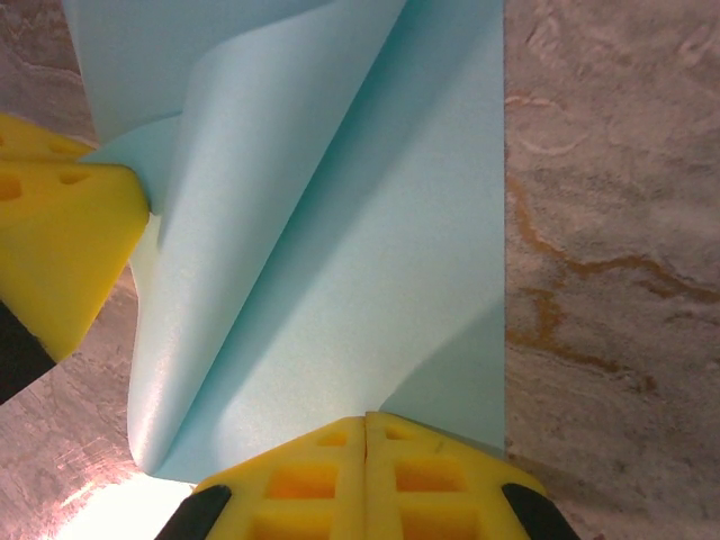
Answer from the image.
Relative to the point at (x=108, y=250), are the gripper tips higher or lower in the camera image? Lower.
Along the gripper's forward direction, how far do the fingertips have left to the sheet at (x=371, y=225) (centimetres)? About 0.8 centimeters.
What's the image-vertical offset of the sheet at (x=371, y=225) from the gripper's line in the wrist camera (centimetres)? Up: 4.5 centimeters.
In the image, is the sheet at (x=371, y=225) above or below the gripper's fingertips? Above.
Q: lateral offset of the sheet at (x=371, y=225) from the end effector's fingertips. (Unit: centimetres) Right: 0.1 centimeters.
